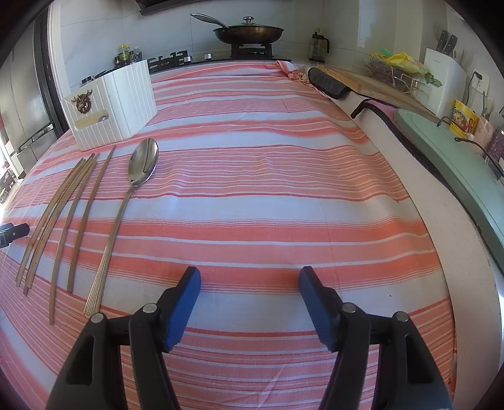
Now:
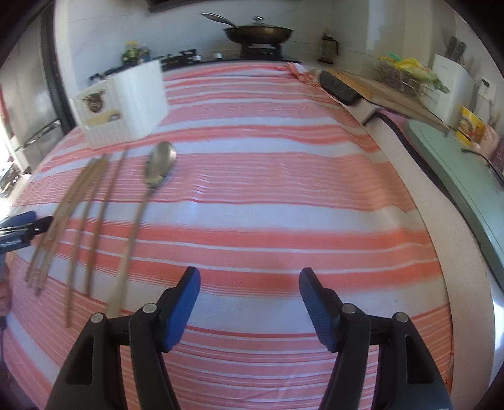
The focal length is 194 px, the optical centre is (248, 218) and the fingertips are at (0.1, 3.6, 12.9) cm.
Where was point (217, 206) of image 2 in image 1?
[197, 199]
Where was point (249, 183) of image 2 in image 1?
[231, 176]
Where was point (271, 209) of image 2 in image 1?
[253, 201]
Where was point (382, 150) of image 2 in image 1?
[372, 141]
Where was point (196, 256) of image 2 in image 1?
[176, 250]
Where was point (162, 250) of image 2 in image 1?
[142, 245]
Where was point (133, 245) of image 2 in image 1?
[114, 241]
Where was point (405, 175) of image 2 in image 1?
[397, 165]
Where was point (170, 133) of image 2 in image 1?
[156, 132]
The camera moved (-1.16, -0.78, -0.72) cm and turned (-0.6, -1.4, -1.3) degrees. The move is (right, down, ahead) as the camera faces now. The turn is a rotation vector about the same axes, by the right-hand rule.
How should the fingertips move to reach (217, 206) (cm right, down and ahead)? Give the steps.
Same point in image 1: (197, 199)
Lens distortion: small
Corrected for the turn = (197, 199) rotated by (0.6, 1.4, 1.3) degrees = (202, 196)
Disparity in x = 202 - 217 = -15 px
Pixels from centre = 202 - 248 = -46 px
Depth = (focal length * move right - pixels from centre * move ahead) / disparity = (194 * (-1.16) - (-46) * (-0.72)) / (-15) = (-225.04 - 33.12) / (-15) = -258.16 / (-15) = 17.2 cm
Right of the camera = (x - centre x) * depth / focal length = (217 - 248) * 17.2 / 194 = -2.7 cm
Down from the camera = (y - centre y) * depth / focal length = (206 - 218) * 17.2 / 194 = -1.1 cm
Offset = (right, down, depth) - fingertips = (-2.7, -1.1, 17.2) - (0.1, 3.6, 12.9) = (-2.8, -4.7, 4.3) cm
If I closed now, would that point be between the fingertips? no
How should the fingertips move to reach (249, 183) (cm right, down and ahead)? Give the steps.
Same point in image 1: (231, 176)
Lens distortion: small
Corrected for the turn = (231, 176) rotated by (0.6, 1.4, 1.3) degrees = (237, 174)
Disparity in x = 237 - 249 = -12 px
Pixels from centre = 237 - 248 = -11 px
Depth = (focal length * move right - pixels from centre * move ahead) / disparity = (194 * (-1.16) - (-11) * (-0.72)) / (-12) = (-225.04 - 7.92) / (-12) = -232.96 / (-12) = 19.4 cm
Right of the camera = (x - centre x) * depth / focal length = (249 - 248) * 19.4 / 194 = 0.1 cm
Down from the camera = (y - centre y) * depth / focal length = (183 - 218) * 19.4 / 194 = -3.5 cm
Offset = (right, down, depth) - fingertips = (0.1, -3.5, 19.4) - (0.1, 3.6, 12.9) = (0.0, -7.1, 6.5) cm
If I closed now, would that point be between the fingertips? no
